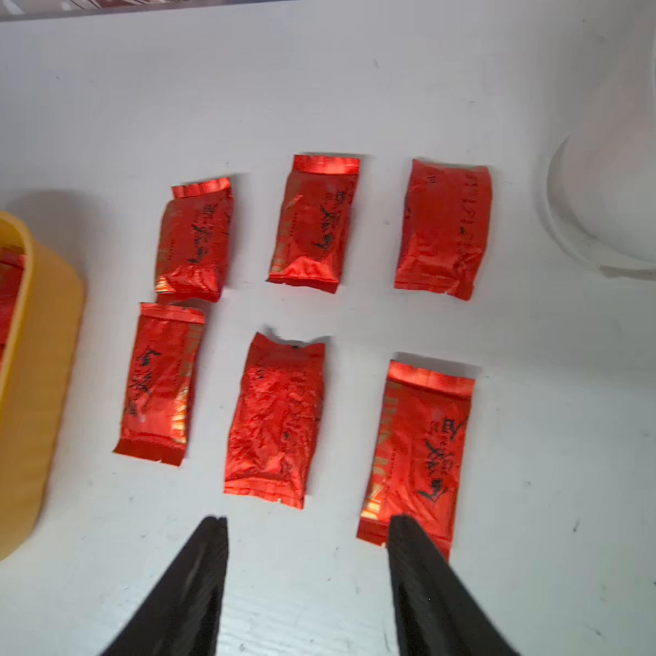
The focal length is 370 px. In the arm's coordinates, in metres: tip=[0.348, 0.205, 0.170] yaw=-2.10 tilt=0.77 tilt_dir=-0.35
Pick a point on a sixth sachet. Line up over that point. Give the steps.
Sixth sachet: at (417, 448)
Going straight down, the gripper lands at: (347, 477)
Error right in the image ≈ 0.046 m
Error up in the image ≈ 0.018 m
Image right, in the arm's axes = (cos(yaw), sin(yaw)) = (cos(-2.10), sin(-2.10)) = (-0.505, -0.863)
Image up, in the arm's axes = (-sin(yaw), cos(yaw)) = (0.863, -0.505)
Move = error right × image right + error up × image up = 0.046 × (-0.505, -0.863) + 0.018 × (0.863, -0.505) = (-0.008, -0.049) m
New position = tip + move = (0.348, 0.205) + (-0.008, -0.049) = (0.340, 0.156) m
Distance to move = √((-0.008)² + (-0.049)²) = 0.050 m
Lined up already (within 0.02 m)? 0.050 ≥ 0.02, so no
